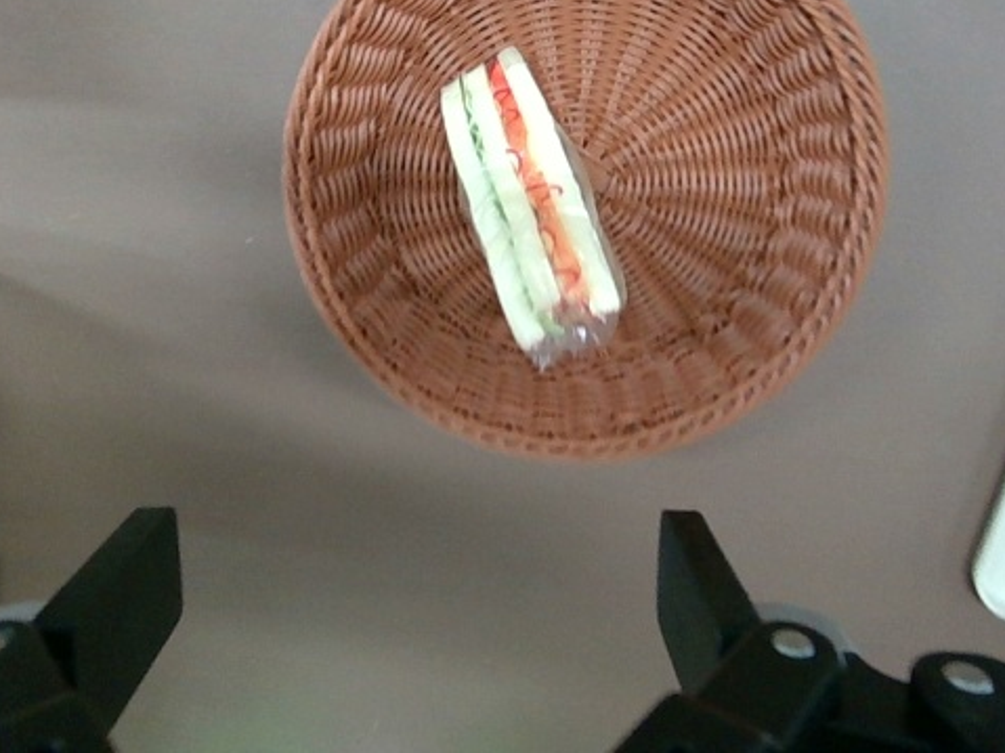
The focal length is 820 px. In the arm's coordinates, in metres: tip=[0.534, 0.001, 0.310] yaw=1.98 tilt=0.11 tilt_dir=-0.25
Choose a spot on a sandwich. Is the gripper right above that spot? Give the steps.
Sandwich: at (527, 214)
Going straight down, the gripper lands at: (486, 264)
Error right in the picture ≈ 0.018 m
Error up in the picture ≈ 0.021 m
Picture right, in the arm's axes = (cos(yaw), sin(yaw)) = (cos(1.98), sin(1.98)) = (-0.398, 0.917)
Picture up, in the arm's axes = (-sin(yaw), cos(yaw)) = (-0.917, -0.398)
Move = error right × picture right + error up × picture up = 0.018 × (-0.398, 0.917) + 0.021 × (-0.917, -0.398) = (-0.026, 0.008) m
Goal = tip + move = (0.534, 0.001) + (-0.026, 0.008) = (0.508, 0.009) m
Distance to move = √((-0.026)² + 0.008²) = 0.027 m
Lined up (within 0.02 m)? 0.027 ≥ 0.02, so no
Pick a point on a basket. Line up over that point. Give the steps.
Basket: at (733, 22)
Going straight down, the gripper lands at: (486, 264)
Error right in the picture ≈ 0.120 m
Error up in the picture ≈ 0.104 m
Picture right, in the arm's axes = (cos(yaw), sin(yaw)) = (cos(1.98), sin(1.98)) = (-0.398, 0.917)
Picture up, in the arm's axes = (-sin(yaw), cos(yaw)) = (-0.917, -0.398)
Move = error right × picture right + error up × picture up = 0.120 × (-0.398, 0.917) + 0.104 × (-0.917, -0.398) = (-0.143, 0.069) m
Goal = tip + move = (0.534, 0.001) + (-0.143, 0.069) = (0.391, 0.070) m
Distance to move = √((-0.143)² + 0.069²) = 0.159 m
Lined up already (within 0.02 m)? 0.159 ≥ 0.02, so no
